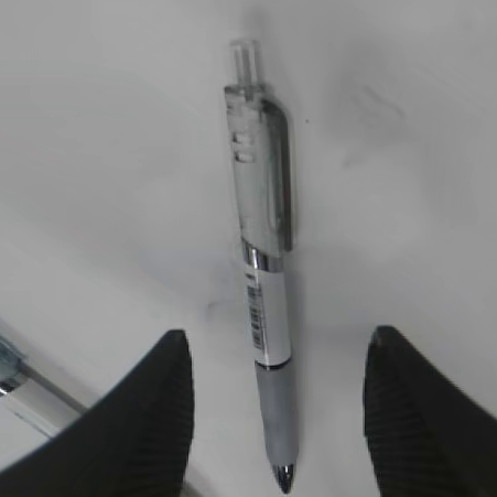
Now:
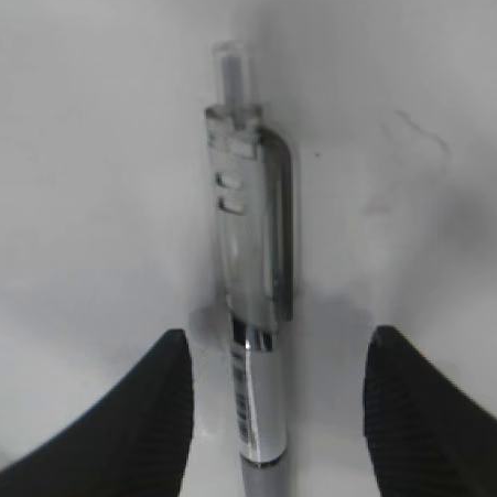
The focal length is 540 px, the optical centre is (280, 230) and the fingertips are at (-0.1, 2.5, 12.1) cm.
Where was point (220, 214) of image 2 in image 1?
[236, 164]
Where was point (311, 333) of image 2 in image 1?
[309, 263]
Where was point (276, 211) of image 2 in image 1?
[277, 164]
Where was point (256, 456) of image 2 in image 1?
[265, 360]
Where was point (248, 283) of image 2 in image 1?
[258, 219]
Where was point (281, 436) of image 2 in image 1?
[287, 344]
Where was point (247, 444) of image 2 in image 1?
[258, 350]
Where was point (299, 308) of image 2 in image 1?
[298, 240]
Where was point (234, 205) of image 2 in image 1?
[246, 156]
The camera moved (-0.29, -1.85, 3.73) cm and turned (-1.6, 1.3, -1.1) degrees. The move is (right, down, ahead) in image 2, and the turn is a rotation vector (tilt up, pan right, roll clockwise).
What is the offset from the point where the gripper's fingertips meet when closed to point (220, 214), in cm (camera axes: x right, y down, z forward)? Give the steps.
Match in image 1: (236, 164)
Lens distortion: small
With the camera's turn undone = (236, 164) rotated by (1.6, -1.3, 1.1) degrees = (225, 148)
Disparity in y = 148 - 214 = -66 px
Pixels from centre = 148 - 230 = -82 px
Depth = (focal length · move down - pixels from centre · move ahead) / disparity = (540 · (-1.85) - (-82) · 3.73) / (-66) = (-999 - (-305.86)) / (-66) = -693.14 / (-66) = 10.5 cm
Right of the camera = (x - centre x) · depth / focal length = (220 - 280) · 10.5 / 540 = -1.2 cm
Down from the camera = (y - centre y) · depth / focal length = (214 - 230) · 10.5 / 540 = -0.3 cm
Offset = (right, down, depth) - fingertips = (-1.2, -0.3, 10.5) - (-0.1, 2.5, 12.1) = (-1.1, -2.8, -1.6) cm
Between the fingers? no
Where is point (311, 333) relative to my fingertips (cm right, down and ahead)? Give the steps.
Match in image 1: (309, 263)
Lens distortion: small
With the camera's turn undone = (309, 263) rotated by (1.6, -1.3, 1.1) degrees = (296, 248)
Disparity in y = 248 - 333 = -85 px
Pixels from centre = 248 - 230 = 18 px
Depth = (focal length · move down - pixels from centre · move ahead) / disparity = (540 · (-1.85) - 18 · 3.73) / (-85) = (-999 - 67.14) / (-85) = -1066.14 / (-85) = 12.5 cm
Right of the camera = (x - centre x) · depth / focal length = (311 - 280) · 12.5 / 540 = 0.7 cm
Down from the camera = (y - centre y) · depth / focal length = (333 - 230) · 12.5 / 540 = 2.4 cm
Offset = (right, down, depth) - fingertips = (0.7, 2.4, 12.5) - (-0.1, 2.5, 12.1) = (0.8, -0.1, 0.4) cm
Between the fingers? yes
